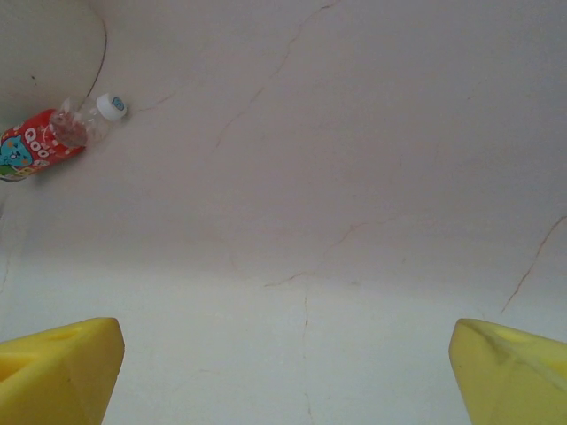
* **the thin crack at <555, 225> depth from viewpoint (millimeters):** 193
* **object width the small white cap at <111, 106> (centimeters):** 2.9
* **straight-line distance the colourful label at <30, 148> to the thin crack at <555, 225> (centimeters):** 52.0
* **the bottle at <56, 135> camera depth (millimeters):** 416
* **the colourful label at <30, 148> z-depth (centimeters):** 42.0
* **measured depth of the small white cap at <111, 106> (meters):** 0.403
